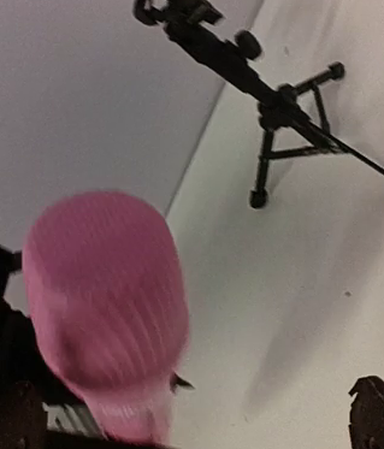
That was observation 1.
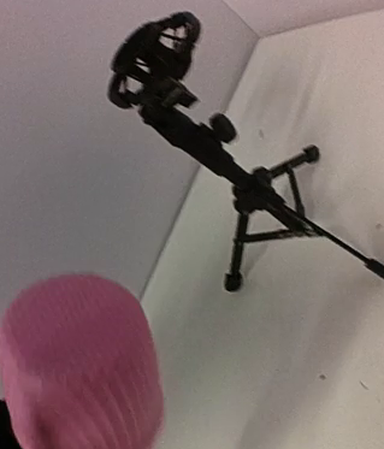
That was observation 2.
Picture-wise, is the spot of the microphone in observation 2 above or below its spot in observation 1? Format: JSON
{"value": "below"}

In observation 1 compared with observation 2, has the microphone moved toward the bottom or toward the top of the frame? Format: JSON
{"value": "toward the top"}

